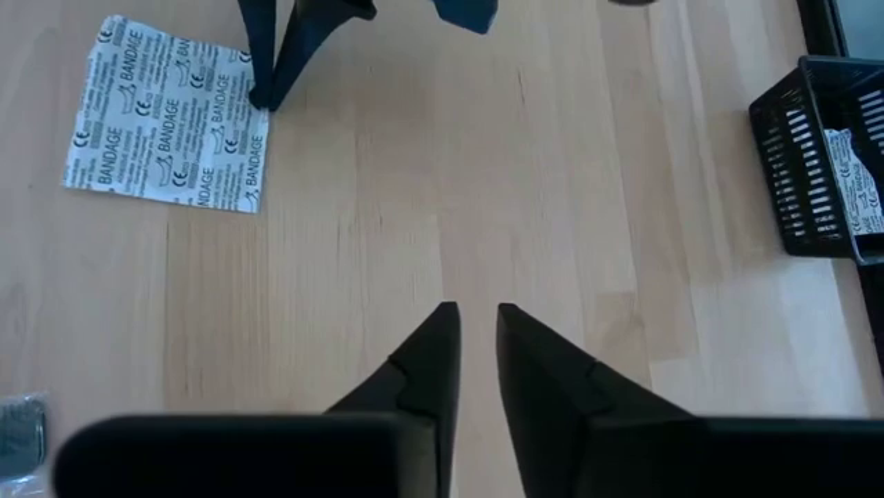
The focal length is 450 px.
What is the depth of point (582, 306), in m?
0.28
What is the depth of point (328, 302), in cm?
22.9
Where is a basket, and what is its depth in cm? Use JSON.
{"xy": [826, 91], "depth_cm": 37.0}
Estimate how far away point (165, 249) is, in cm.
20.8
